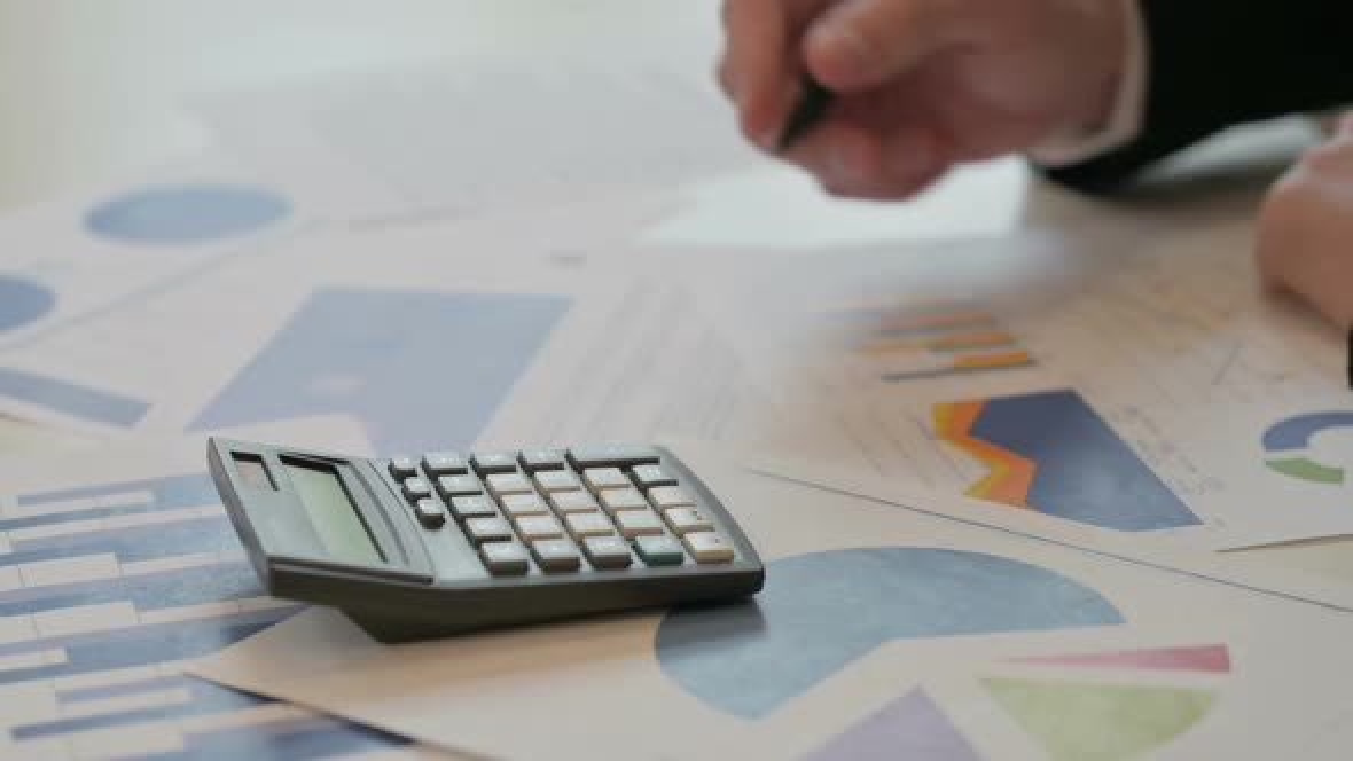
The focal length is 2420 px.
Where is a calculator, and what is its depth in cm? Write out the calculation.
Position in the image: (480, 535)
Edges: (232, 521), (751, 544)
Apparent size = √((751 − 232)² + (544 − 521)²) = 520 px
Physical size ≈ 13.2 cm
Depth = focal length × physical size / apparent size = 2420 × 13.2 / 520 = 61.4 cm
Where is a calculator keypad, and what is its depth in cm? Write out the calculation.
Position in the image: (562, 507)
Edges: (388, 471), (728, 539)
Apparent size = √((728 − 388)² + (539 − 471)²) = 347 px
Physical size ≈ 9.0 cm
Depth = focal length × physical size / apparent size = 2420 × 9.0 / 347 = 62.8 cm
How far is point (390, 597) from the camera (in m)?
0.586
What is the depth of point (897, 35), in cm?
85.8
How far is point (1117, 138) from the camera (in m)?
0.943
